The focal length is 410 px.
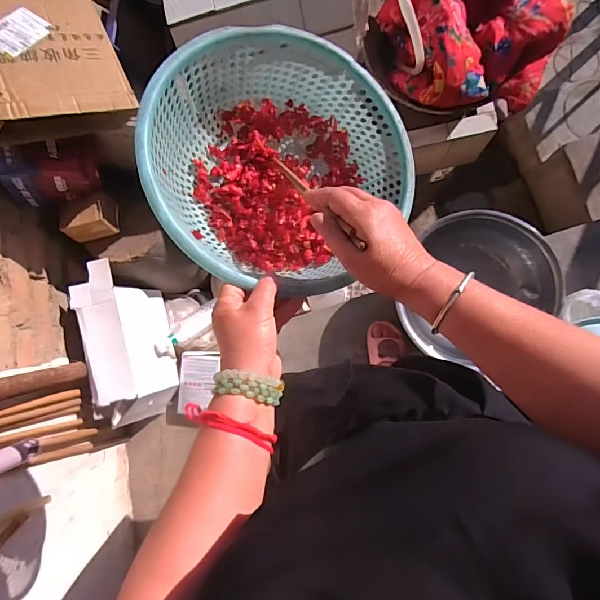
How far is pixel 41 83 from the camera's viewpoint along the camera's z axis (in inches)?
31.10

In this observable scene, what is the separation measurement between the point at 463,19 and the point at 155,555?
1258mm

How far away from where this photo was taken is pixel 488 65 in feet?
3.512

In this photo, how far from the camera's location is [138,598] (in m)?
0.282

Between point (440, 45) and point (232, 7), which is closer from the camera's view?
point (232, 7)

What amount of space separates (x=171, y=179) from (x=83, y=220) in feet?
2.263

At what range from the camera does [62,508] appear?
1003mm

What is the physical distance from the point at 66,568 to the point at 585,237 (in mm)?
1578

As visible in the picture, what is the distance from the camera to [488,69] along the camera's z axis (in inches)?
42.20

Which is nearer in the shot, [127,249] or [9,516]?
[9,516]

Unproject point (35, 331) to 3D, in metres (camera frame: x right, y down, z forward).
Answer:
(-0.651, 0.077, 1.019)

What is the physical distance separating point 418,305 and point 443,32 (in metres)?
0.973

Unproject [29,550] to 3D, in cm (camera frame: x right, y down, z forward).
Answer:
(-58.3, 54.0, 89.3)

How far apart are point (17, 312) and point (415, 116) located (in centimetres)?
119.2

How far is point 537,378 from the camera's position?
0.302m

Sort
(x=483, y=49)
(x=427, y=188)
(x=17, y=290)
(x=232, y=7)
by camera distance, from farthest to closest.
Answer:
(x=427, y=188), (x=483, y=49), (x=17, y=290), (x=232, y=7)

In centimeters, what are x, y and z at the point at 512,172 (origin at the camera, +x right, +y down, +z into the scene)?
(81.7, -48.9, 159.4)

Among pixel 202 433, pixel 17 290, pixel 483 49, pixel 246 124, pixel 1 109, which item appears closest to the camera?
pixel 202 433

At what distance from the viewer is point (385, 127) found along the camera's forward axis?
49.4 centimetres

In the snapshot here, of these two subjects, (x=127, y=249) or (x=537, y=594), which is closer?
(x=537, y=594)

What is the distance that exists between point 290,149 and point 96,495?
108.3cm

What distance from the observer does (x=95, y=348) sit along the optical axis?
3.473ft

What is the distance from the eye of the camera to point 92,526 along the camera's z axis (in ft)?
3.616
